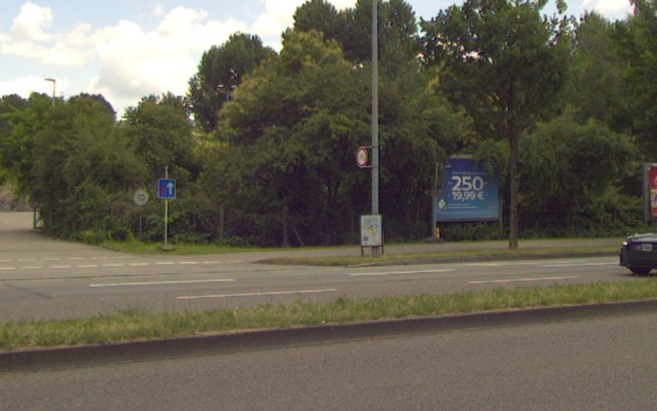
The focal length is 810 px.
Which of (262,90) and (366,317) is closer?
(366,317)

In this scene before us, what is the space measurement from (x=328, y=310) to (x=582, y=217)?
35254 millimetres

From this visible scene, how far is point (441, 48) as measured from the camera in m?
26.4

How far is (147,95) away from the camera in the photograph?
142 feet

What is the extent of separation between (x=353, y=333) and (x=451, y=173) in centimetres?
2913

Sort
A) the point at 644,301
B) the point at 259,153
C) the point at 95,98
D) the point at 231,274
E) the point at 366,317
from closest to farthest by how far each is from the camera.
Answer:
the point at 366,317
the point at 644,301
the point at 231,274
the point at 259,153
the point at 95,98

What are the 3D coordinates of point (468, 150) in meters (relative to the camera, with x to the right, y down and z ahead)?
(6.19, -2.39, 36.58)

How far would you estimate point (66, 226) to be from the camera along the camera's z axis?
34.6 meters

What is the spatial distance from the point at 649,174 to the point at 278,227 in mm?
20928

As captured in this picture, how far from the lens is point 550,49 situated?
24866 mm

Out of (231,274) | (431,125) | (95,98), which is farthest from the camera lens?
(95,98)

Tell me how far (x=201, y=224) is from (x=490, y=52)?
518 inches

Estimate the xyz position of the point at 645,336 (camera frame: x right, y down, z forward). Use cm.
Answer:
(313, 124, 825)

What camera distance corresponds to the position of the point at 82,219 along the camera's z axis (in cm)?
3463

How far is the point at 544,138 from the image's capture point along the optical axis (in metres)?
37.3

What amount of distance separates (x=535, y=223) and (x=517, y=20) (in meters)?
14.7

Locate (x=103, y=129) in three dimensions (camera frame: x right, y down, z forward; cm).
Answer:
(-1062, -344, 3755)

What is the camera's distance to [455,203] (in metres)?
36.5

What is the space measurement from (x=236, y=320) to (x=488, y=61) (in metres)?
19.6

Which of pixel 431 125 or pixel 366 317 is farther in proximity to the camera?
pixel 431 125

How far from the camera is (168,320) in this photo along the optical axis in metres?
7.19

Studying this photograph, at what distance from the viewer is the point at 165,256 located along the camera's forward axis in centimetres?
2068

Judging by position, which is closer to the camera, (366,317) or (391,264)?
(366,317)
